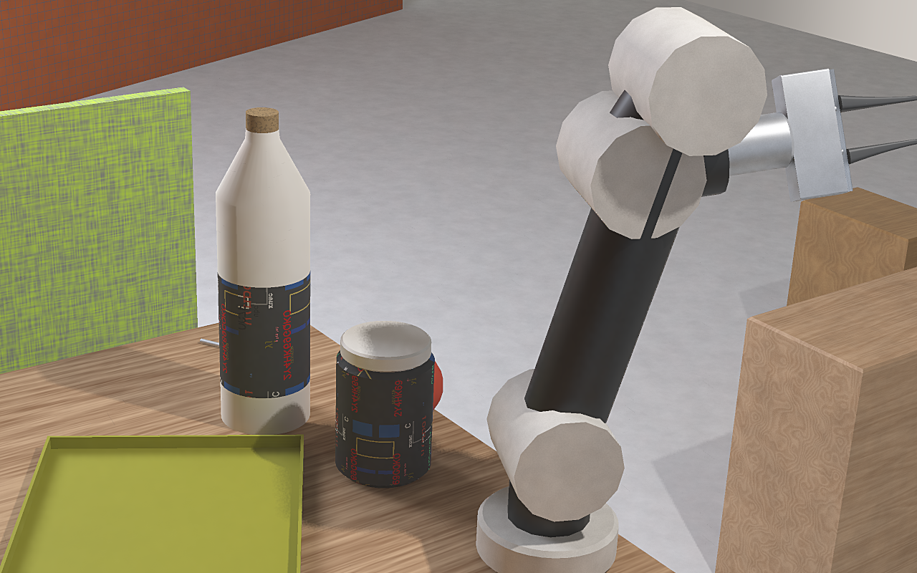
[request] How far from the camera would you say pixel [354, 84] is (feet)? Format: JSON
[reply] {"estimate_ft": 17.3}
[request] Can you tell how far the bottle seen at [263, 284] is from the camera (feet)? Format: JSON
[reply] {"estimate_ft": 4.4}
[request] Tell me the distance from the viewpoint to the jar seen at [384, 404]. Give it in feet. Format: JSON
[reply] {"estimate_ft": 4.2}
